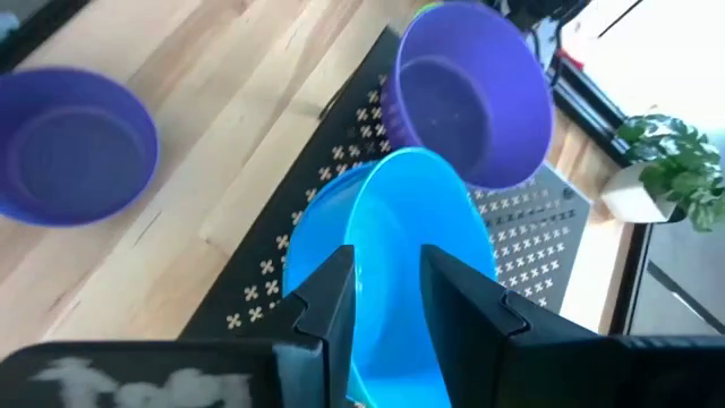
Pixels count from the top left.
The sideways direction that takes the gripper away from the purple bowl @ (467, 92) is left.
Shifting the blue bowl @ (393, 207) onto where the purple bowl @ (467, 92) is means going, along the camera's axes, 0.062 m right, 0.085 m up and 0.077 m forward.
